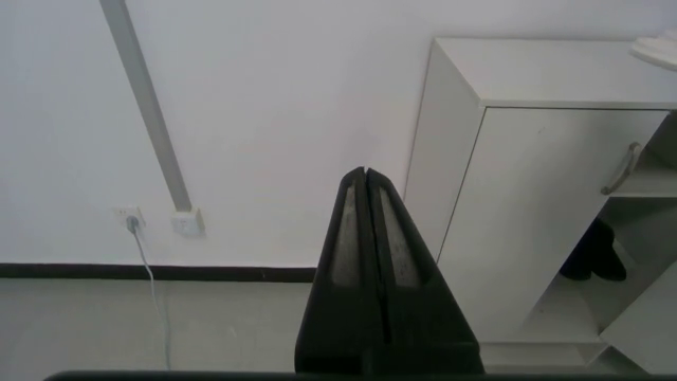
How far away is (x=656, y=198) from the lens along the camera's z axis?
0.617m

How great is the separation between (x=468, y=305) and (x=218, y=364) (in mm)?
564

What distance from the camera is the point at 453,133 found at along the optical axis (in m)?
0.442

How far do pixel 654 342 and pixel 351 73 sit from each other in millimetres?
748

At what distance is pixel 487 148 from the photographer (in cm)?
38.5

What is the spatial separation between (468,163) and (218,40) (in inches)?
16.83

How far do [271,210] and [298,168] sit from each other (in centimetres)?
13.4

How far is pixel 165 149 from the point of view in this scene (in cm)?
67.3

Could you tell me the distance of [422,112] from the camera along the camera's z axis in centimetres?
59.3

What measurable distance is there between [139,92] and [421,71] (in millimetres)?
485

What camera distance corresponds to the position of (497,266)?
21.09 inches

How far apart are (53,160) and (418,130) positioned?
0.727 m

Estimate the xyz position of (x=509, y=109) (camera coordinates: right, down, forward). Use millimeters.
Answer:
(176, -87, 356)

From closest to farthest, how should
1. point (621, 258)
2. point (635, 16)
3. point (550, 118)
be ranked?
point (550, 118) → point (635, 16) → point (621, 258)

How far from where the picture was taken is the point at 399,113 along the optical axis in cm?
63.1

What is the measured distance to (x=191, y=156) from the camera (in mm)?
691

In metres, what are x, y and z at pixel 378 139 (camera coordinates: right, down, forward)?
(0.077, -0.106, 0.666)

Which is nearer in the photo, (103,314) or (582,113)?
(582,113)

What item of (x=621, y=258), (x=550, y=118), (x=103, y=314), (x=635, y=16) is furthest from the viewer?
(x=103, y=314)

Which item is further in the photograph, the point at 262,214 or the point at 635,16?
the point at 262,214

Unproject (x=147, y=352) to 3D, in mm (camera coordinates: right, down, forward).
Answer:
(-454, 378, 822)

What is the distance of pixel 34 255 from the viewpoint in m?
0.904

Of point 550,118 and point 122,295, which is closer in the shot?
point 550,118
